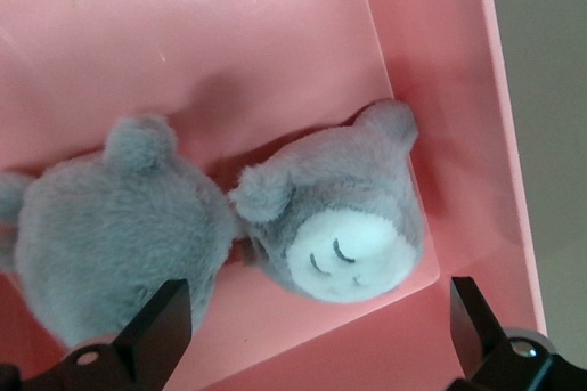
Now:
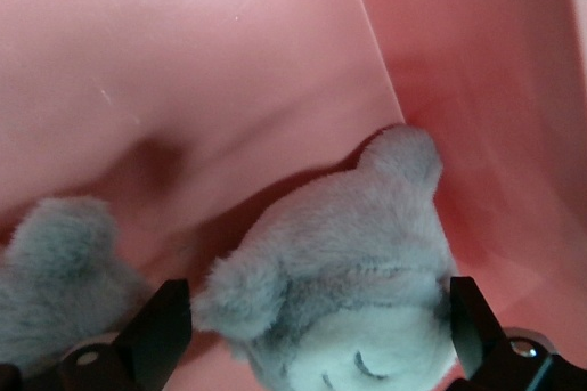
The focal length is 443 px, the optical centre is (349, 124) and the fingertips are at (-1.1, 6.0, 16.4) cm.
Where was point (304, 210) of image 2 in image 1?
[309, 145]
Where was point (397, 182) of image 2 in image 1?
[379, 136]
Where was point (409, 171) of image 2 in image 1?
[390, 131]
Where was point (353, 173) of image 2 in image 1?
[348, 127]
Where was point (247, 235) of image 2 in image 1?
[270, 161]
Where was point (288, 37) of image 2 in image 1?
[310, 24]
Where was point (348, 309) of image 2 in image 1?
[332, 208]
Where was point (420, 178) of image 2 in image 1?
[398, 137]
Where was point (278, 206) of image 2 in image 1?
[292, 144]
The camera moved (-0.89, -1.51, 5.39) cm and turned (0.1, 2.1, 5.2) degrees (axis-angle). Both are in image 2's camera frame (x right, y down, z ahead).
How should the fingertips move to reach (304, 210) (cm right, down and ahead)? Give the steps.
In image 1: (309, 145)
Lens distortion: small
Corrected for the turn = (309, 145) rotated by (-0.1, -2.1, -5.2) degrees = (295, 150)
Shift in y = 150 - 210 = -60 px
Pixels from centre = 150 - 124 = 26 px
Depth = (focal length * move down - pixels from centre * move ahead) / shift = (443 * (-1.51) - 26 * 5.39) / (-60) = (-668.93 - 140.14) / (-60) = -809.07 / (-60) = 13.5 cm
Right of the camera = (x - centre x) * depth / focal length = (304 - 349) * 13.5 / 443 = -1.4 cm
Down from the camera = (y - centre y) * depth / focal length = (210 - 124) * 13.5 / 443 = 2.6 cm
From the fingertips = (right, down, depth) - fingertips = (-1.4, 2.6, 13.5) - (-1.1, 6.0, 16.4) = (-0.3, -3.4, -2.9) cm
Between the fingers? no
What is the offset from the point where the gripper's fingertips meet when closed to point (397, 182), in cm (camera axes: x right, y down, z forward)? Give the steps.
In image 1: (379, 136)
Lens distortion: small
Corrected for the turn = (379, 136) rotated by (-0.1, -2.1, -5.2) degrees = (364, 135)
Shift in y = 135 - 182 = -47 px
Pixels from centre = 135 - 124 = 11 px
Depth = (focal length * move down - pixels from centre * move ahead) / shift = (443 * (-1.51) - 11 * 5.39) / (-47) = (-668.93 - 59.29) / (-47) = -728.22 / (-47) = 15.5 cm
Right of the camera = (x - centre x) * depth / focal length = (397 - 349) * 15.5 / 443 = 1.7 cm
Down from the camera = (y - centre y) * depth / focal length = (182 - 124) * 15.5 / 443 = 2.0 cm
From the fingertips = (right, down, depth) - fingertips = (1.7, 2.0, 15.5) - (-1.1, 6.0, 16.4) = (2.8, -4.0, -0.9) cm
Between the fingers? no
